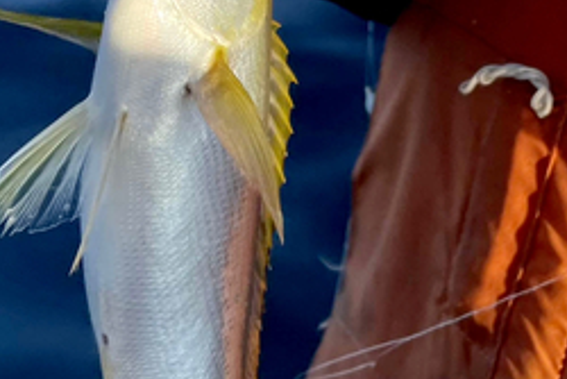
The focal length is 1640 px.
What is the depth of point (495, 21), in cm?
57.2
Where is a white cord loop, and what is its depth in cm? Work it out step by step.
Position in the image: (515, 73)
Endpoints: (475, 73), (552, 96)
Size in the image = √((552 - 475)² + (96 - 73)²) = 80 px
Physical size ≈ 2.7 cm
Distance = focal length × physical size / size in the image = 1640 × 2.7 / 80 = 55.4 cm
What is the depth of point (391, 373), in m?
0.610
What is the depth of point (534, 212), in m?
0.561
